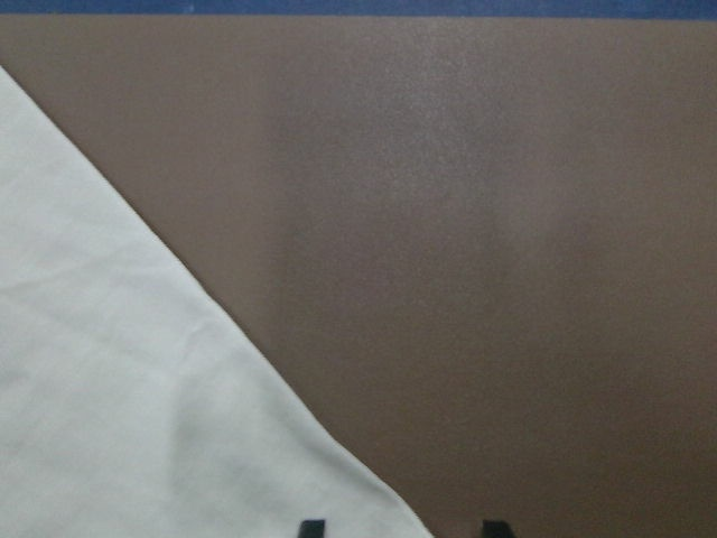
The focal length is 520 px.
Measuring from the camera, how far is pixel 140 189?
0.191 m

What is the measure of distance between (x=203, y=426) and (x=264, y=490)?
29mm

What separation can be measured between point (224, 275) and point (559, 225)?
117 mm

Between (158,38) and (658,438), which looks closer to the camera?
(658,438)

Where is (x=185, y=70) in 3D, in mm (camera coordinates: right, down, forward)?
(-67, -76, 199)

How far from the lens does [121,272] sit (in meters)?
0.183

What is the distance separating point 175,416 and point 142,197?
79 millimetres

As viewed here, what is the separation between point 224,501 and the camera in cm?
16.5

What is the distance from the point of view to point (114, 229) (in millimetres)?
186

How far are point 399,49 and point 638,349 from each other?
0.134m

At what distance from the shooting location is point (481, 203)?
0.592 feet

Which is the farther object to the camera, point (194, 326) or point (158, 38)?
point (158, 38)

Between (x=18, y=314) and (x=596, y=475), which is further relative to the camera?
(x=18, y=314)

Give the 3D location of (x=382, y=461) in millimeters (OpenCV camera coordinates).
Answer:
(7, 62, 167)

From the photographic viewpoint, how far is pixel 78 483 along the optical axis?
170mm

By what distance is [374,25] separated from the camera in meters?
0.197

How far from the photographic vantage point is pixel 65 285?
18.3cm

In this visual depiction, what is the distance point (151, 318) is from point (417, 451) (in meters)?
0.100

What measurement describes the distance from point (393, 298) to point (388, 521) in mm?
70

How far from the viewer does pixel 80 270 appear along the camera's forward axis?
7.25 inches

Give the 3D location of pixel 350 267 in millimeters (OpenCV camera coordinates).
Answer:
(-3, 0, 179)
